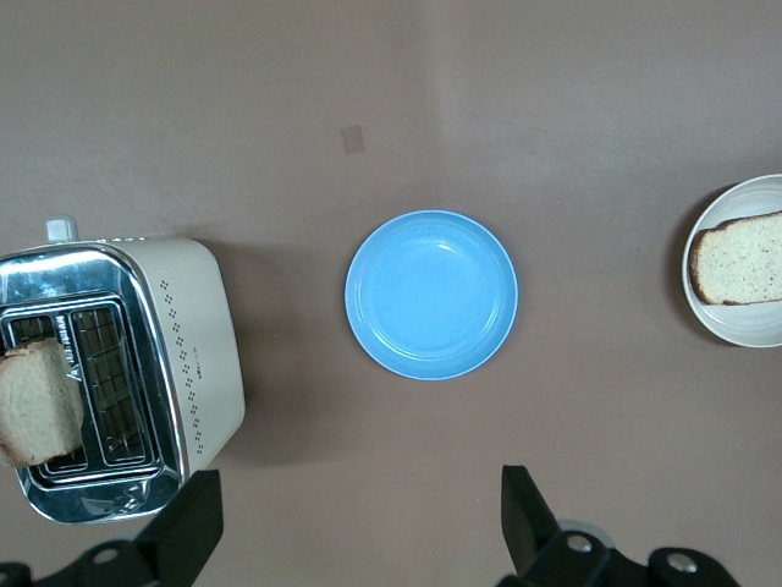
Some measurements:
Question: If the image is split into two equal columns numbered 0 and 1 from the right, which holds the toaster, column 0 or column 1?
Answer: column 1

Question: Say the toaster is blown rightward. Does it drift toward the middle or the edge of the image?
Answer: the middle

